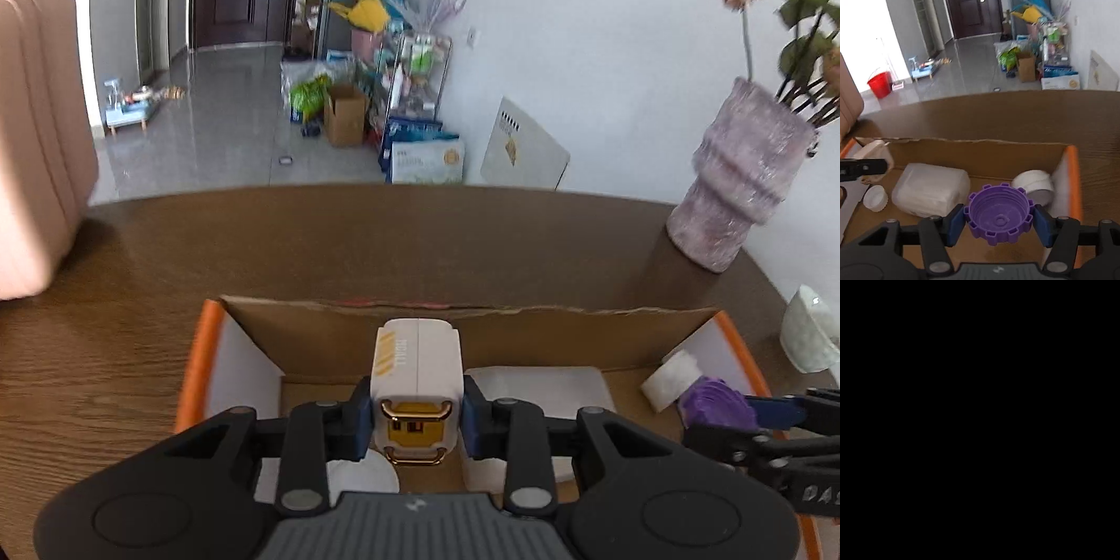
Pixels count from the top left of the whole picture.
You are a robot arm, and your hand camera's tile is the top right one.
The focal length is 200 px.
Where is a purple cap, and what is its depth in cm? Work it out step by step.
Location: (999, 214)
Edges: (965, 219), (1033, 208)
Span in the image = sqrt((1033 - 965)^2 + (219 - 208)^2) = 69 px
Real span ≈ 4.5 cm
Depth = focal length * real span / span in the image = 200 * 4.5 / 69 = 13.0 cm
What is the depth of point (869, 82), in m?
2.27
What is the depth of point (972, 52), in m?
3.05
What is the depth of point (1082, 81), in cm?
135.2
